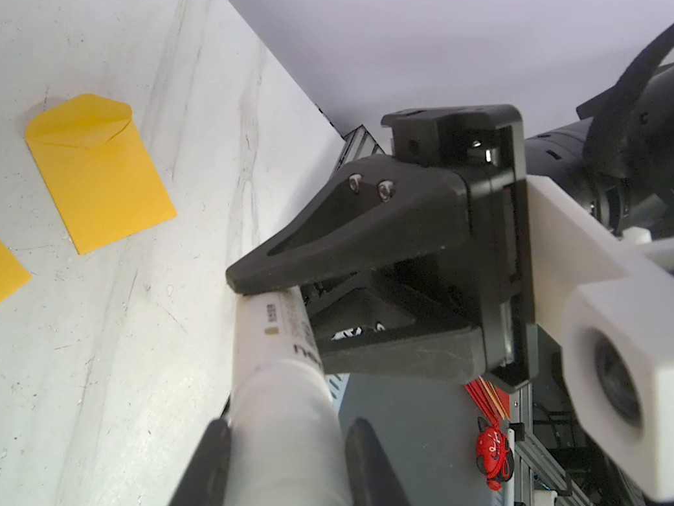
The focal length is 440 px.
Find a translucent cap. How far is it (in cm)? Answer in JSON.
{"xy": [285, 487], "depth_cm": 7.0}
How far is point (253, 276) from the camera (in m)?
0.144
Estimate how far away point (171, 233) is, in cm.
45.9
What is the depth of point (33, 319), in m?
0.348
